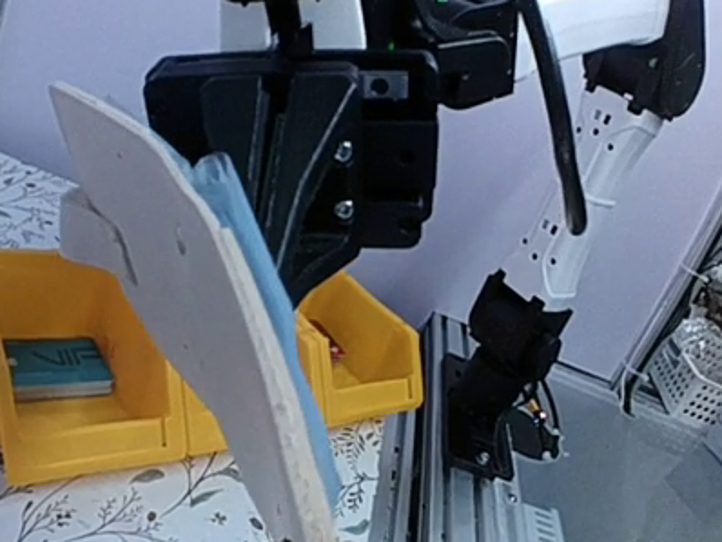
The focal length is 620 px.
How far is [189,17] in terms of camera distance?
2.360ft

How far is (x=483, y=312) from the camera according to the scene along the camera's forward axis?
56.3 centimetres

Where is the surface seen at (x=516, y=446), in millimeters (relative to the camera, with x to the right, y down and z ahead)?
(156, 175, 590)

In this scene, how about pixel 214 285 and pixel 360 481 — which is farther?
pixel 360 481

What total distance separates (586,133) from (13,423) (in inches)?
18.37

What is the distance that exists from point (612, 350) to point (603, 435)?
0.16 metres

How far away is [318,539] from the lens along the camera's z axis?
0.262 ft

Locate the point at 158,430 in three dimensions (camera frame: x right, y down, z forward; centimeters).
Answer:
(-12.6, 10.2, 36.7)

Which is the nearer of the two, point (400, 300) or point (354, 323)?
point (354, 323)

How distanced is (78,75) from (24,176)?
0.549 feet

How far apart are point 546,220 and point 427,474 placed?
240 millimetres

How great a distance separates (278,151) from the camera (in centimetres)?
16.5

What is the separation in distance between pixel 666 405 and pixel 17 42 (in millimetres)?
1084

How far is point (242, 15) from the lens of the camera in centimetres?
19.1

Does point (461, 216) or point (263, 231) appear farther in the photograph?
point (461, 216)

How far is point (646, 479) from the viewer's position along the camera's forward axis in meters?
0.63

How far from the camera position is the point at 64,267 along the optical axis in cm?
43.2

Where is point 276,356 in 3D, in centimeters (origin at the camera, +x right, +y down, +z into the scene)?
(-1.3, 1.3, 9.4)

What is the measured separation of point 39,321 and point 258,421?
1.324 ft

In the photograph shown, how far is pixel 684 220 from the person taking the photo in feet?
2.40

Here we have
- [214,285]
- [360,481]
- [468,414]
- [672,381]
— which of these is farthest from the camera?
[672,381]

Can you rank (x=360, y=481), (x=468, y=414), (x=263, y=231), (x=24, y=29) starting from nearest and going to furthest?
(x=263, y=231) < (x=360, y=481) < (x=468, y=414) < (x=24, y=29)

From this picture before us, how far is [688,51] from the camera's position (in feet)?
1.38
